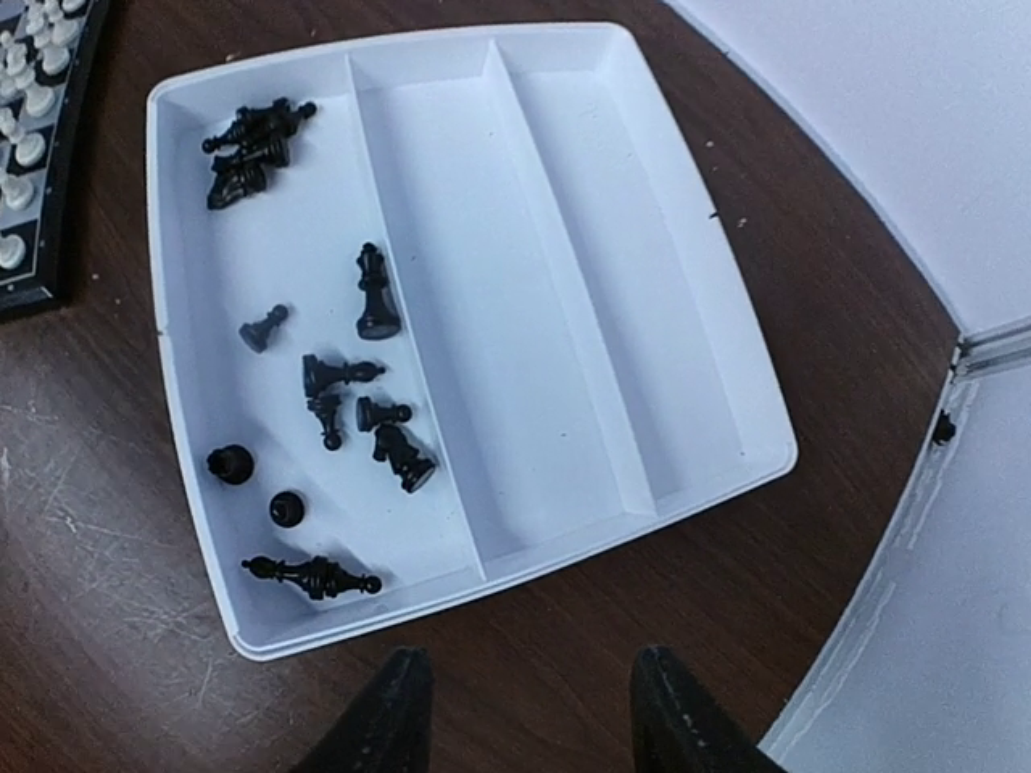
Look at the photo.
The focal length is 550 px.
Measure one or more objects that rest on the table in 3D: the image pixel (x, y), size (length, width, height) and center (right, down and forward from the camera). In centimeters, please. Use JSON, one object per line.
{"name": "white plastic tray", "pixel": [514, 221], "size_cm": [27.6, 27.4, 3.8], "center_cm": [-2.2, -5.2, 24.9]}

